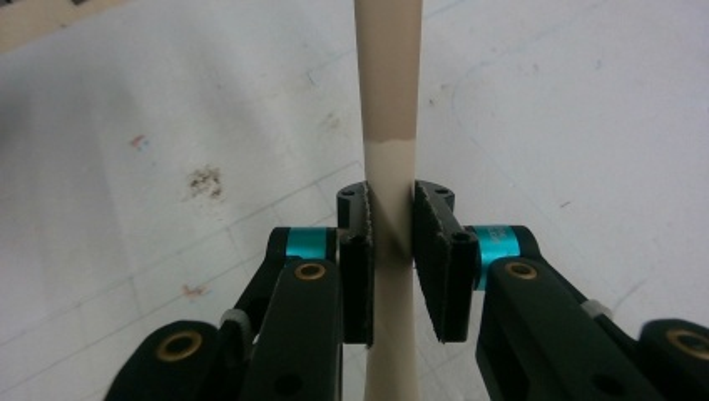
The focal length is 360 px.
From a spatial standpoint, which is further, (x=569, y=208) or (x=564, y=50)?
(x=564, y=50)

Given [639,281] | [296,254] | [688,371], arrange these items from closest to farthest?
[688,371], [296,254], [639,281]

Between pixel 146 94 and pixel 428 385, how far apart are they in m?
0.22

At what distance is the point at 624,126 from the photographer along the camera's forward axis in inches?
7.34

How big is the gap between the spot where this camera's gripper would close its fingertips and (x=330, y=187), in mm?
72

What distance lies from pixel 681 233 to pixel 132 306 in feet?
0.80

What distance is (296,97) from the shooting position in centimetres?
20.9

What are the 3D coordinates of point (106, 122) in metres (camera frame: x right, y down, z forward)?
(-0.144, -0.045, 0.209)

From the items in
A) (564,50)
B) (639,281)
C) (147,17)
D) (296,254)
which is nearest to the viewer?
(296,254)

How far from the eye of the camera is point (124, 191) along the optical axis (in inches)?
7.31

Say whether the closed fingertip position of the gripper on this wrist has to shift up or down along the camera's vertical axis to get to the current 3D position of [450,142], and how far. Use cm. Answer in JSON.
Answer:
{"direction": "up", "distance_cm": 3.6}

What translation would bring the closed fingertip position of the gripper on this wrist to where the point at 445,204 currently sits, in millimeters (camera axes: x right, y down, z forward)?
(13, -5, -25)

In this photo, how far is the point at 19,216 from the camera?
182 mm

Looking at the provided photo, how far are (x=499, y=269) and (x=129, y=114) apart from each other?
8.74 inches

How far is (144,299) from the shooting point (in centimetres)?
15.9

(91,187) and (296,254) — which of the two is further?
(91,187)

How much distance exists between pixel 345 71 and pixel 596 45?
0.15 m

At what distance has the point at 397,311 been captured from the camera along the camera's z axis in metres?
0.10

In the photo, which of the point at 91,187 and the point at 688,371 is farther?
the point at 91,187

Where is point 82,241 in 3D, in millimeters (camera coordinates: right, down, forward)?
(-131, 20, 174)

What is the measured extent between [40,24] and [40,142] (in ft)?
0.39

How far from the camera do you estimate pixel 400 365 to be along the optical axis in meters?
0.12

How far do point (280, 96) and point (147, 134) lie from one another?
7.7 centimetres

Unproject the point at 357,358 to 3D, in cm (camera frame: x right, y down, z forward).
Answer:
(0.1, 5.8, 13.3)

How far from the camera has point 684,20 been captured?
0.720ft

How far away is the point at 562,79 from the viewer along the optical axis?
20.4 centimetres

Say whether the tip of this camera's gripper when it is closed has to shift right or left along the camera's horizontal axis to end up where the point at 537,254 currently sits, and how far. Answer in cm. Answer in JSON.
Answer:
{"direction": "right", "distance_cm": 3.0}
